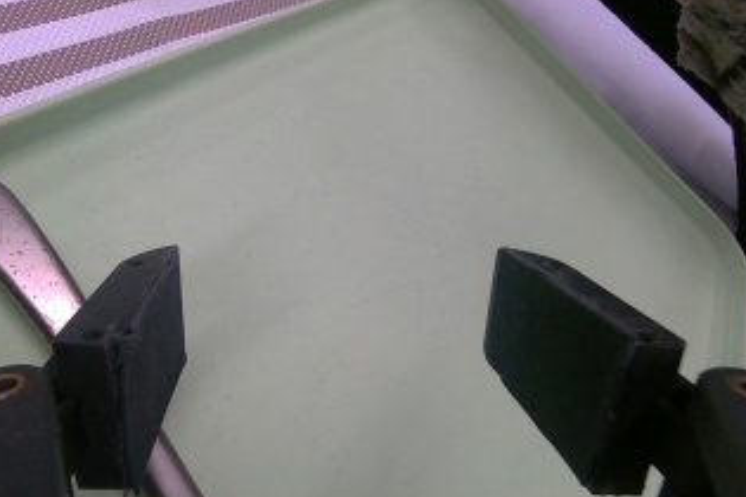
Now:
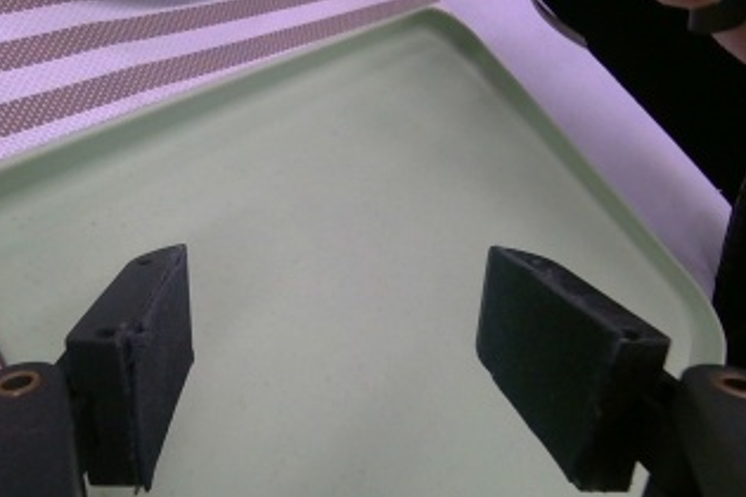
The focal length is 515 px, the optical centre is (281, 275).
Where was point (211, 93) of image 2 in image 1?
[238, 37]
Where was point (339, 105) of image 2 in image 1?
[358, 50]
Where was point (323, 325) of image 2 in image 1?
[359, 249]
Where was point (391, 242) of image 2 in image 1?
[418, 176]
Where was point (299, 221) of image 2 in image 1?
[329, 156]
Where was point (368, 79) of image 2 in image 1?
[383, 26]
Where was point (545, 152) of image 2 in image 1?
[563, 94]
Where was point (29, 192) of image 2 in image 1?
[78, 129]
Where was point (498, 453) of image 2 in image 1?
hidden
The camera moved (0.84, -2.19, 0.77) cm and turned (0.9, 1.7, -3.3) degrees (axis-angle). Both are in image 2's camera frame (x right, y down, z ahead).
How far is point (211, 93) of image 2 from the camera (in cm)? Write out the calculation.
In image 1: (238, 37)
Lens distortion: small
Without the rotation = (238, 37) rotated by (-0.9, -1.7, 3.3) degrees = (236, 44)
Parallax in y = 44 - 93 = -49 px
Pixels from centre = 44 - 275 = -231 px
Depth = (focal length * move down - pixels from centre * move ahead) / parallax = (515 * (-2.19) - (-231) * 0.77) / (-49) = (-1127.85 - (-177.87)) / (-49) = -949.98 / (-49) = 19.4 cm
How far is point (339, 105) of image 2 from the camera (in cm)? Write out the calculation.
In image 1: (358, 50)
Lens distortion: small
Without the rotation = (358, 50) rotated by (-0.9, -1.7, 3.3) degrees = (354, 65)
Parallax in y = 65 - 105 = -40 px
Pixels from centre = 65 - 275 = -210 px
Depth = (focal length * move down - pixels from centre * move ahead) / parallax = (515 * (-2.19) - (-210) * 0.77) / (-40) = (-1127.85 - (-161.7)) / (-40) = -966.15 / (-40) = 24.2 cm
